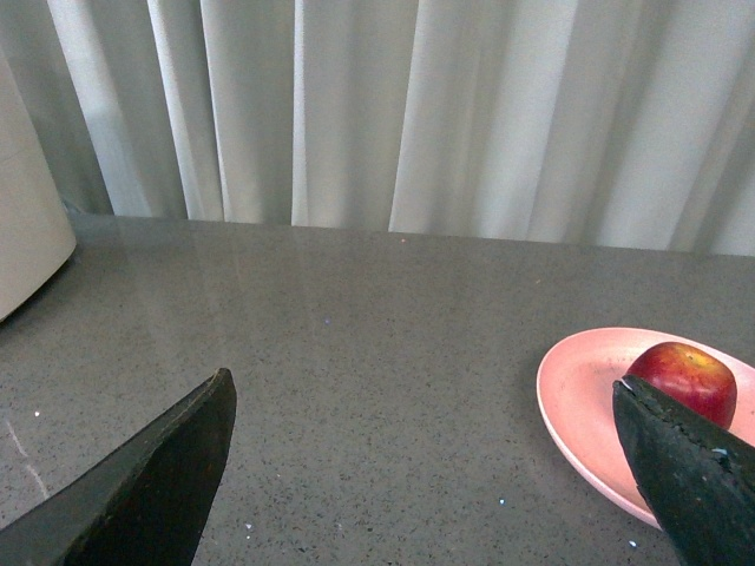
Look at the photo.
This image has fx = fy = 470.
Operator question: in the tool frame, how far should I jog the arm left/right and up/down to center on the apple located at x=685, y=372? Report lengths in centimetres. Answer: 22.8 centimetres right / 16.3 centimetres down
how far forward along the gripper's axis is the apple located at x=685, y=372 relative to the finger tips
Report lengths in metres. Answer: 0.200 metres
